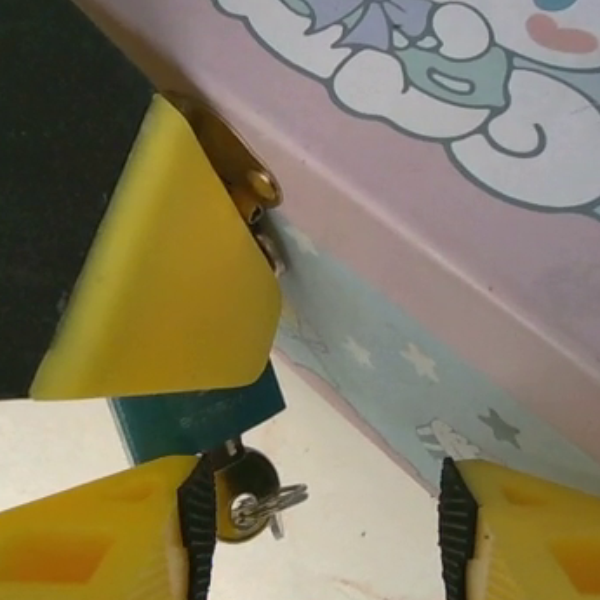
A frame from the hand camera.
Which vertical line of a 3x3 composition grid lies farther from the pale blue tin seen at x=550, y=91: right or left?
left
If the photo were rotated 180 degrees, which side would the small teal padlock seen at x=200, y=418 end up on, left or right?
right
